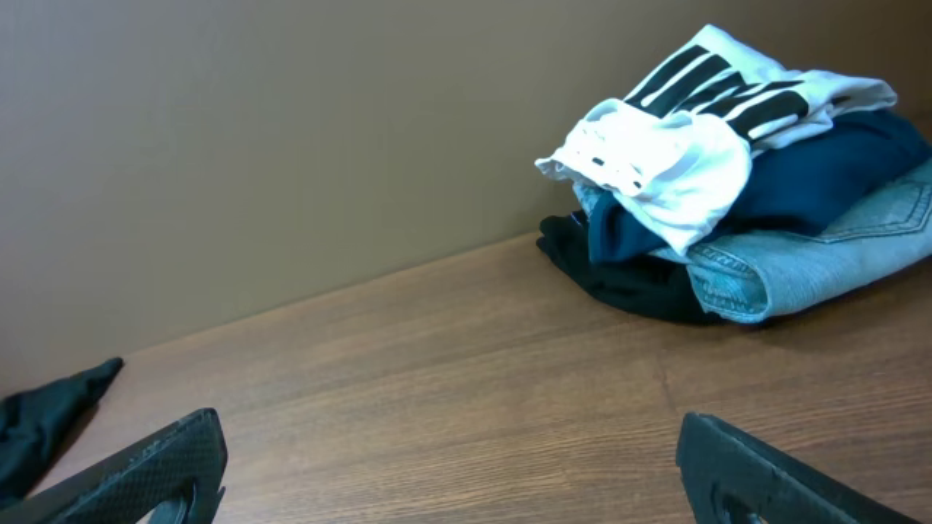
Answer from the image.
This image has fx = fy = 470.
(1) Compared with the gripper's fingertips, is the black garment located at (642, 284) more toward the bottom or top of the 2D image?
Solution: top
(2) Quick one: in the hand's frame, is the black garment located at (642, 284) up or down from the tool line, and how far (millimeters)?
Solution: down by 102 mm
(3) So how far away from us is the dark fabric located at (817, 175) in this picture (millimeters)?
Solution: roughly 326 mm
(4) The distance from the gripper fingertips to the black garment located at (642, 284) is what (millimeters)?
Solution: roughly 316 mm
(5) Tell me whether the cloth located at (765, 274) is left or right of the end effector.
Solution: right
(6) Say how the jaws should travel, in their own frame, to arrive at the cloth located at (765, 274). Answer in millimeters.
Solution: right by 195 mm, down by 63 mm, forward by 202 mm
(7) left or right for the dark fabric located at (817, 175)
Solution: right
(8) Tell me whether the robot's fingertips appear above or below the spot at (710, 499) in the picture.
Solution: above
